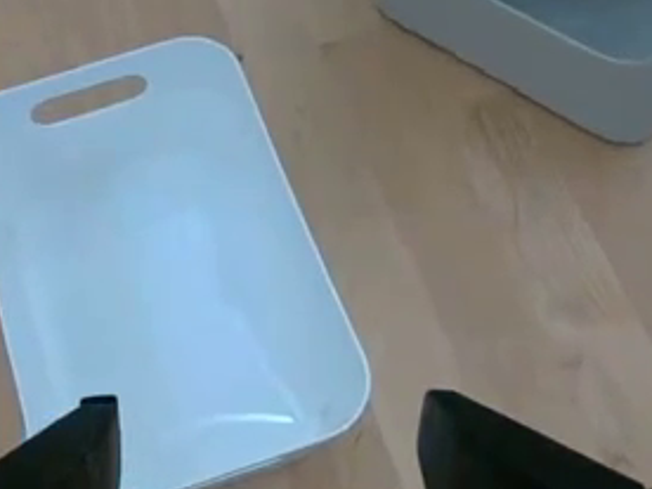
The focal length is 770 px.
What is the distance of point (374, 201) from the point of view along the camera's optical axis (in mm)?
422

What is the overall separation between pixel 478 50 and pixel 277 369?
211 mm

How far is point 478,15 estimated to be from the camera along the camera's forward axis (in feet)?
1.400

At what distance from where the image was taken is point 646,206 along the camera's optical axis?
17.16 inches

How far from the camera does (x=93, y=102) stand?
364 millimetres

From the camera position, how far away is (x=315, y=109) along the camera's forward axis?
44.4 centimetres

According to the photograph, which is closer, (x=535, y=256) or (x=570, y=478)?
(x=570, y=478)

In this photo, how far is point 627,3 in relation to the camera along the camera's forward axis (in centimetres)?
48.8

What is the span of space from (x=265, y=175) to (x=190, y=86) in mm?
67

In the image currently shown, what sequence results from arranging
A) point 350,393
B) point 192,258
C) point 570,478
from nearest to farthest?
point 570,478
point 350,393
point 192,258

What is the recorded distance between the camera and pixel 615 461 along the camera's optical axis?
1.230 ft

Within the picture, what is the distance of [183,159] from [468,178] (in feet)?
0.508

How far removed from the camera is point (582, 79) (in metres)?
0.419

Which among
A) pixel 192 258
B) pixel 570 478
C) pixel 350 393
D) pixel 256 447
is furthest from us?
pixel 192 258

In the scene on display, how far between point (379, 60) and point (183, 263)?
170 millimetres

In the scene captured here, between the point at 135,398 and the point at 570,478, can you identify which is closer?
the point at 570,478

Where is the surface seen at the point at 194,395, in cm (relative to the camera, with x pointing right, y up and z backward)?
(-6.4, -7.4, -36.4)

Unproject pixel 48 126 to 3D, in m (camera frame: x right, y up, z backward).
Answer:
(-0.134, 0.057, -0.357)

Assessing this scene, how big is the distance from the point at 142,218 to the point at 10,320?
0.096 metres

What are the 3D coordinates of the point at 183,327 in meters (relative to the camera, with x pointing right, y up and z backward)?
(-0.073, -0.042, -0.378)

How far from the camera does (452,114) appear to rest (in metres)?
0.450

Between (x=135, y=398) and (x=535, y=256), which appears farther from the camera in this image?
(x=535, y=256)

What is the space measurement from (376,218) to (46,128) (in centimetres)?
17.7
